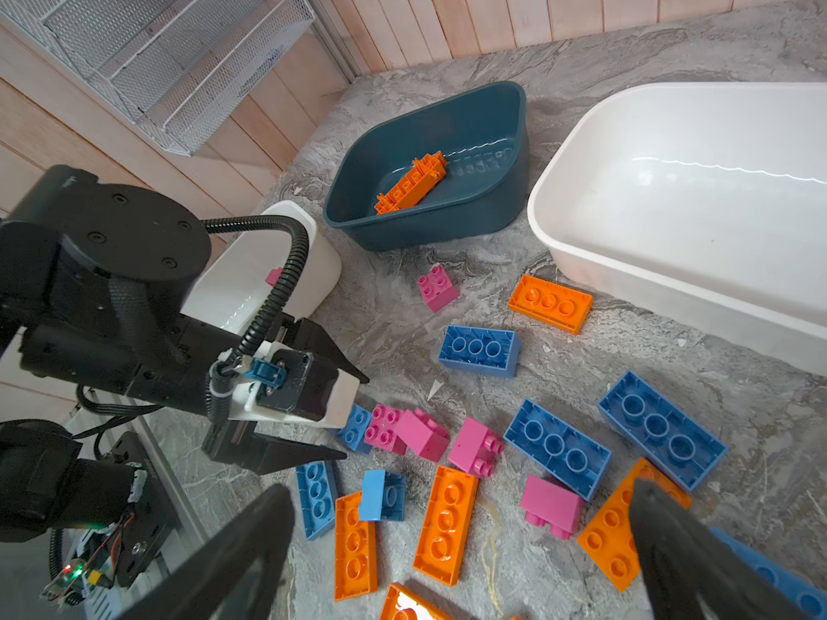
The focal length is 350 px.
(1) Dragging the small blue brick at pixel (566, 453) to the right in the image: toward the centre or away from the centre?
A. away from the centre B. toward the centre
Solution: A
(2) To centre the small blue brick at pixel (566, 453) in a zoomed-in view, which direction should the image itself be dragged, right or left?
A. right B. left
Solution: B
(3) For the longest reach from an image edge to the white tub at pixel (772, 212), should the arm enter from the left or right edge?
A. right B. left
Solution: B
